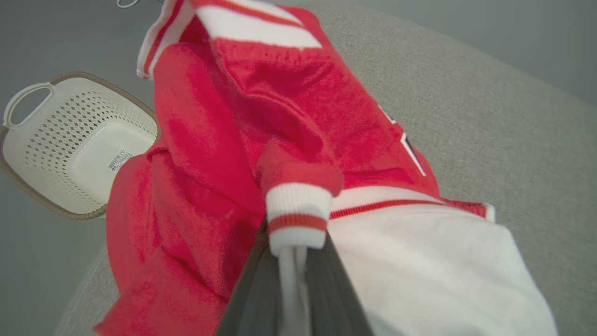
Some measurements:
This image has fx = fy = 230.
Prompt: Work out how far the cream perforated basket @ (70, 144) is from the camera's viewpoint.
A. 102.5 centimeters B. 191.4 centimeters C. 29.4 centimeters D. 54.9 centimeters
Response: D

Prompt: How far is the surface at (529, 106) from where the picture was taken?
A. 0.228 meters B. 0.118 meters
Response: A

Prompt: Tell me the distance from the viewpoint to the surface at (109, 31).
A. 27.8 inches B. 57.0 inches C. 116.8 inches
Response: A

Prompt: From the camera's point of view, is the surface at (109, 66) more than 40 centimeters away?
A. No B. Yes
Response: B

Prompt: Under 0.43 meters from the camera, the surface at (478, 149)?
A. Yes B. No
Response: A

